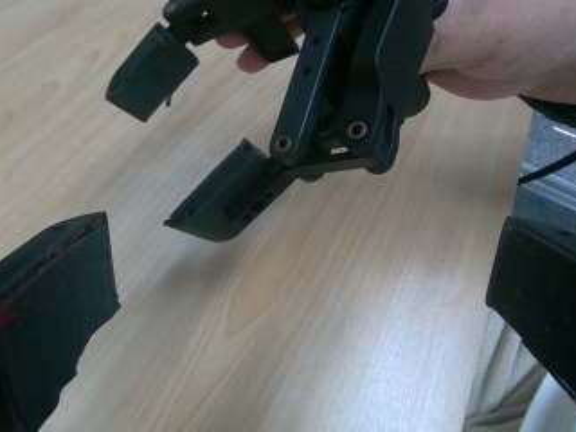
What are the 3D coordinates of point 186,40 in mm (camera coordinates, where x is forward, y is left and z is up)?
(170, 45, 78)

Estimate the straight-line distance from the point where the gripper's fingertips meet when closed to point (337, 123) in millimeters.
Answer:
38

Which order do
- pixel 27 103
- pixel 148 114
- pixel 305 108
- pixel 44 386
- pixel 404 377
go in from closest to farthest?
1. pixel 44 386
2. pixel 305 108
3. pixel 148 114
4. pixel 404 377
5. pixel 27 103

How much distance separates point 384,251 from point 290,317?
77mm

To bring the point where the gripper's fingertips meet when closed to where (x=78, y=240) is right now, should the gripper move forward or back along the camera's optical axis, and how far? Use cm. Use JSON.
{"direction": "back", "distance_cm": 4.0}

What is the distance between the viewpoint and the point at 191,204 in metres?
0.123

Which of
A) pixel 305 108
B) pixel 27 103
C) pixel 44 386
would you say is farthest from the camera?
pixel 27 103

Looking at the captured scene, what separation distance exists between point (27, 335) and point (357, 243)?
0.699 feet

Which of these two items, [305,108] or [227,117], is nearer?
[305,108]

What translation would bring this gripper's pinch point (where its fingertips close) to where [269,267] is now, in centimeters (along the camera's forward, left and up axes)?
(12.2, 1.4, -2.3)

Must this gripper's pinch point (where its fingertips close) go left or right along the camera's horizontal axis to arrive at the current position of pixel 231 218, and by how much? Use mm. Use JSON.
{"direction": "left", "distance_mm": 21}

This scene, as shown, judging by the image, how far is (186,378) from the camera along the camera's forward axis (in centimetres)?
19.5

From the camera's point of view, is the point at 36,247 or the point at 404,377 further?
the point at 404,377

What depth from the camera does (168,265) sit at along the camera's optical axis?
0.746ft

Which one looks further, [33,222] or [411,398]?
[33,222]

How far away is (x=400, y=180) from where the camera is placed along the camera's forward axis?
0.954 ft

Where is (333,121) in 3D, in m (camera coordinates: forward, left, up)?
(0.121, -0.014, 0.029)

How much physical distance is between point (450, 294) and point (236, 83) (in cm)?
22.8

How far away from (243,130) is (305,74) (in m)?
0.181

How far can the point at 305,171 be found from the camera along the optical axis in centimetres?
12.3

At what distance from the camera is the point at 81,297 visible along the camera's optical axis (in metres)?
0.075

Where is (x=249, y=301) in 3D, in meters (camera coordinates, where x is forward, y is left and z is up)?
(0.223, 0.022, -0.049)

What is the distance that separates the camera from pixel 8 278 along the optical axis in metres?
0.059

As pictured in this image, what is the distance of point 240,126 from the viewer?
0.978ft

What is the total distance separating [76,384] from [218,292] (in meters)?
0.084

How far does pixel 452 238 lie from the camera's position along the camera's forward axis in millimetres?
268

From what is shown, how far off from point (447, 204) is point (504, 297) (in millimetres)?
206
